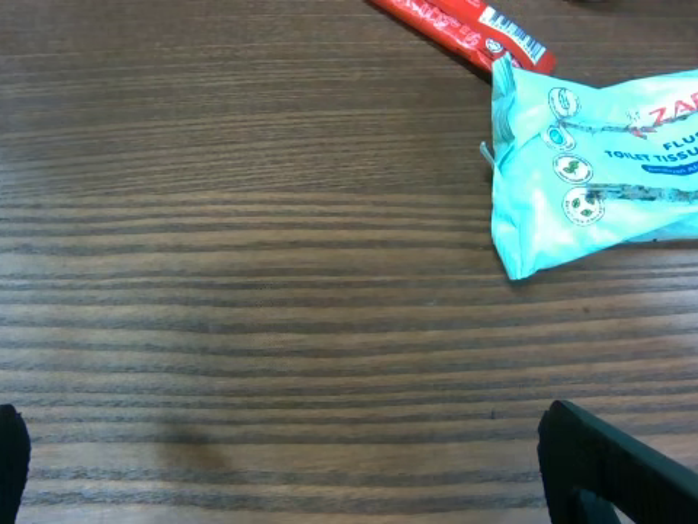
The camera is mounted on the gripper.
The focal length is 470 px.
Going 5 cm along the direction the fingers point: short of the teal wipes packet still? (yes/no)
Yes.
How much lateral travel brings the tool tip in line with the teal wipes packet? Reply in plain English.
Maybe 12.4 cm to the right.
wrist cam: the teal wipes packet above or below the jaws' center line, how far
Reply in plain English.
Go 3.0 cm up.
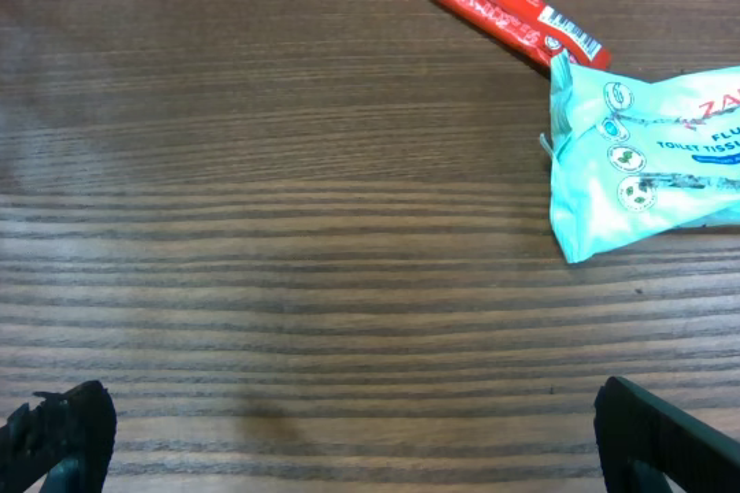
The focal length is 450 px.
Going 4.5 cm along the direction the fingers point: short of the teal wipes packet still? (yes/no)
Yes.
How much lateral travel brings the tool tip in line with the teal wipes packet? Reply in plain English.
Maybe 12.2 cm to the right.
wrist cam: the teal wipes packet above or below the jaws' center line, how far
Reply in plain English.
Go 3.0 cm up.
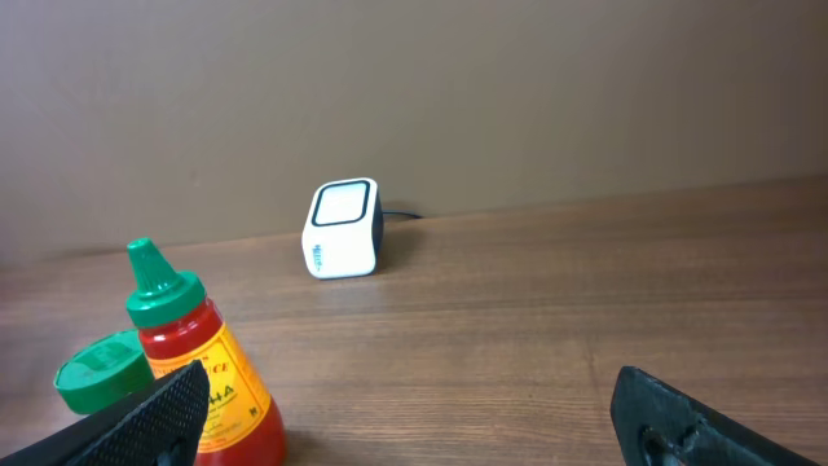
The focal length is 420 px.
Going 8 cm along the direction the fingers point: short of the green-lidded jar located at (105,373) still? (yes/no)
Yes.
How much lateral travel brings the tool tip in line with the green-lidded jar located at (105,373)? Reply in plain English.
Maybe 21.6 cm to the left.
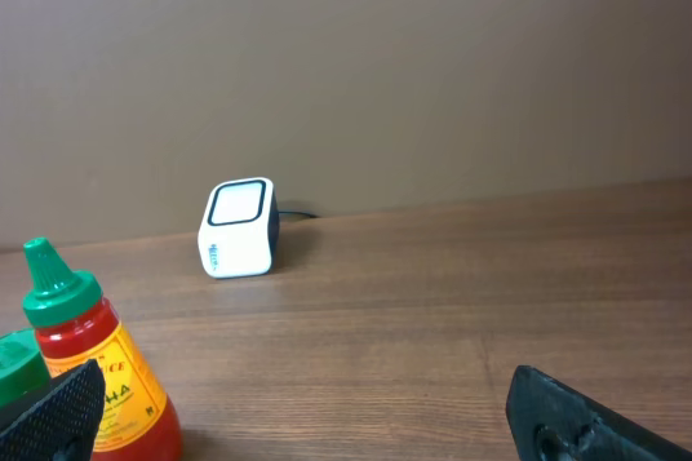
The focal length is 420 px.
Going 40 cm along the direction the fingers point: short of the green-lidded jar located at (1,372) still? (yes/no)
No.
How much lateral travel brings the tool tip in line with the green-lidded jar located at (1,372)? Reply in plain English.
Maybe 21.6 cm to the left.
